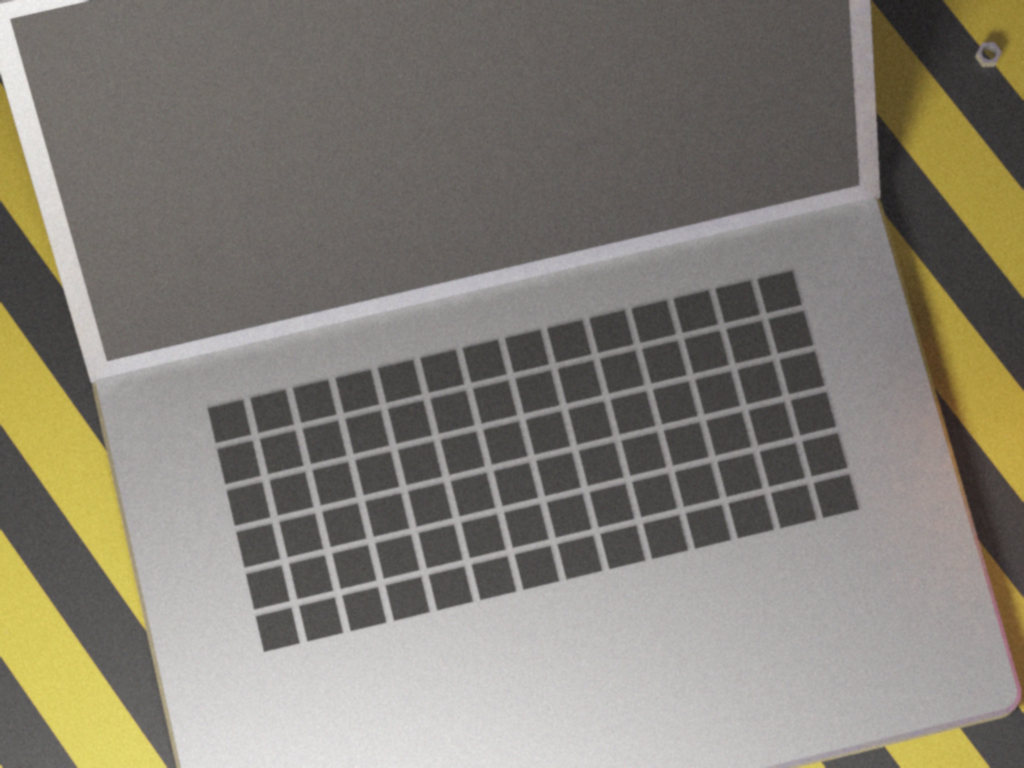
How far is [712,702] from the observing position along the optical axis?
5.094ft

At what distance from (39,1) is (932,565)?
45.1cm

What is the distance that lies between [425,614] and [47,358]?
0.205 metres

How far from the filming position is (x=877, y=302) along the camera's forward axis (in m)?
1.601

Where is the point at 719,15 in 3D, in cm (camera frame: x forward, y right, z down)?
(151.7, 8.6, -15.3)

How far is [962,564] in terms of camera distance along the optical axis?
5.147 feet

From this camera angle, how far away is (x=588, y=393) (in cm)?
158.9

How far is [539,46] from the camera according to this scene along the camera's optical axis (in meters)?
1.508

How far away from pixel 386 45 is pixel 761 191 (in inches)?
7.86

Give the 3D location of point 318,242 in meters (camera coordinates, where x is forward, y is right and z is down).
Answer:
(1.561, -0.083, -0.060)

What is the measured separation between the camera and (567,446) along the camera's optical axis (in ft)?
5.192

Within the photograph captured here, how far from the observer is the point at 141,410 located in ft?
5.210

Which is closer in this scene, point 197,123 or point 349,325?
point 197,123

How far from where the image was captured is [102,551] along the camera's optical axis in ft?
5.195

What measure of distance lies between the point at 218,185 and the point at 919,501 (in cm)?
33.1

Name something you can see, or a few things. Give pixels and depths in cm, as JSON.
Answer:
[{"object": "nut", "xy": [988, 47], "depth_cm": 164.3}]

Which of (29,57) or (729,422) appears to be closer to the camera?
(29,57)
